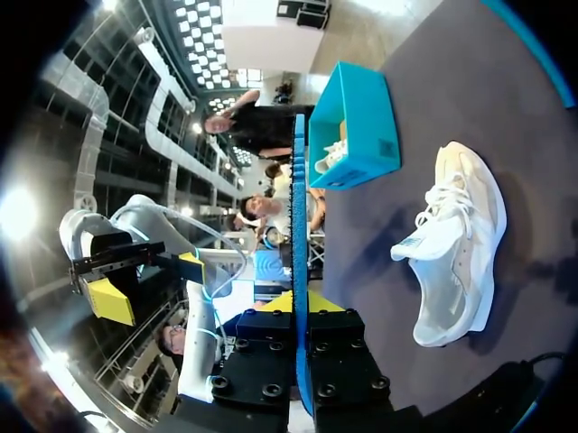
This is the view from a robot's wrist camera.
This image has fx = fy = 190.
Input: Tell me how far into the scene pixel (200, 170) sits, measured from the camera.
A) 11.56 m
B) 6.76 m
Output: B) 6.76 m
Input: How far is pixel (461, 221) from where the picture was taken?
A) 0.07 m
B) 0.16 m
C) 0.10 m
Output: B) 0.16 m
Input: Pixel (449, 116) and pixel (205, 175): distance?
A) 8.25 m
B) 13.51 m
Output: A) 8.25 m
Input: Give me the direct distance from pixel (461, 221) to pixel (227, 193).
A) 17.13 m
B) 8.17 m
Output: B) 8.17 m
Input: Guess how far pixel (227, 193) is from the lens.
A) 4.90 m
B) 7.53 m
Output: B) 7.53 m
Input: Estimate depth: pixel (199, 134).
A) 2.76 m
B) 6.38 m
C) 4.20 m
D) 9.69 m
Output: B) 6.38 m
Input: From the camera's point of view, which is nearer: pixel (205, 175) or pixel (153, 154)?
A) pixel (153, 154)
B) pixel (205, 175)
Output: A) pixel (153, 154)
